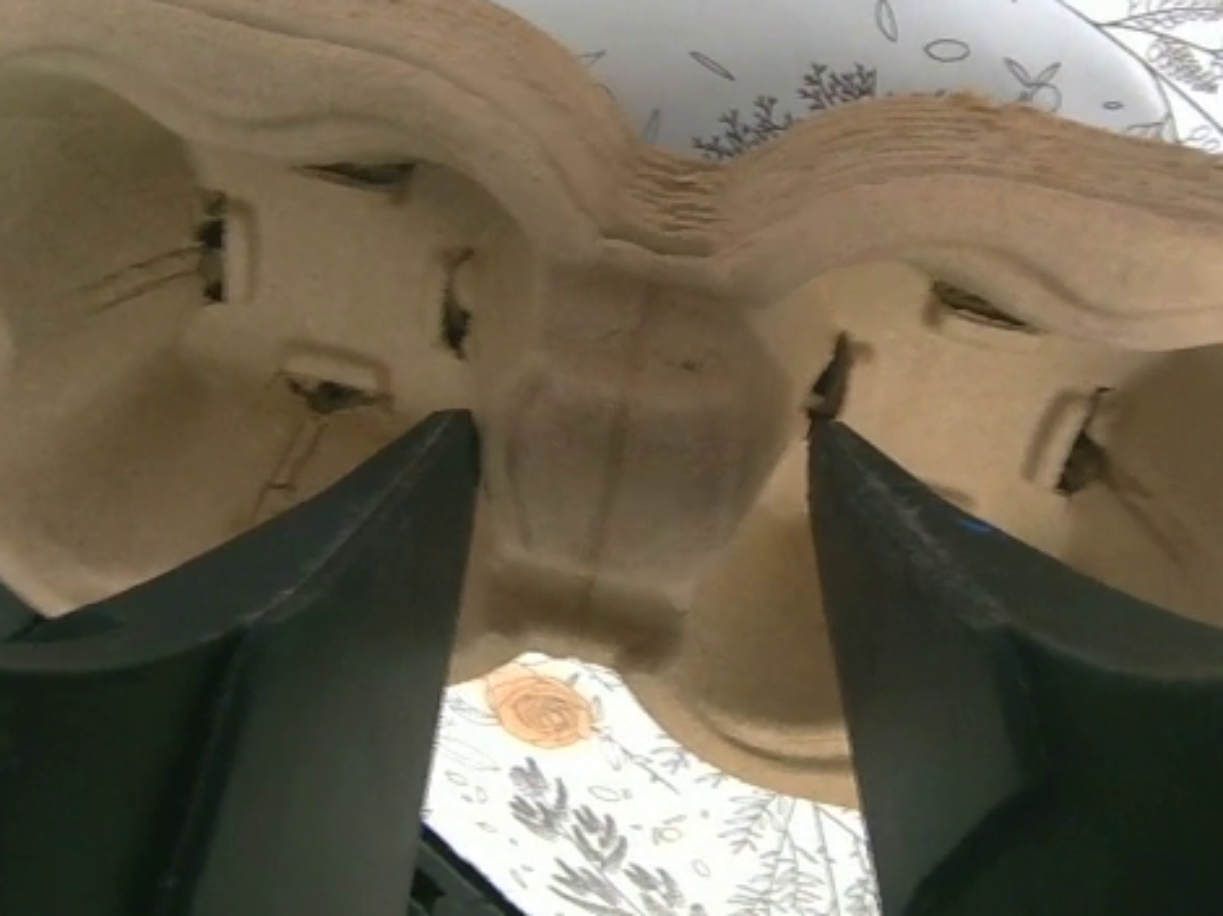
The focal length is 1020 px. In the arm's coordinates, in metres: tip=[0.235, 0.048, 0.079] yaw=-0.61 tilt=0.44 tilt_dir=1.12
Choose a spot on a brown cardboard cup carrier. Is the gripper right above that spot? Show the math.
Brown cardboard cup carrier: at (219, 212)
Going straight down, the gripper lands at: (639, 442)
Offset right in the picture ≈ -0.072 m
Offset up in the picture ≈ 0.024 m
Picture right, in the arm's axes = (cos(yaw), sin(yaw)) = (cos(-0.61), sin(-0.61)) = (0.820, -0.573)
Picture up, in the arm's axes = (-sin(yaw), cos(yaw)) = (0.573, 0.820)
Move = offset right * picture right + offset up * picture up = -0.072 * (0.820, -0.573) + 0.024 * (0.573, 0.820) = (-0.045, 0.061) m
Goal = tip + move = (0.235, 0.048) + (-0.045, 0.061) = (0.190, 0.109) m
Distance to move = sqrt((-0.045)^2 + 0.061^2) = 0.076 m
Lined up (within 0.02 m)? 0.076 >= 0.02, so no
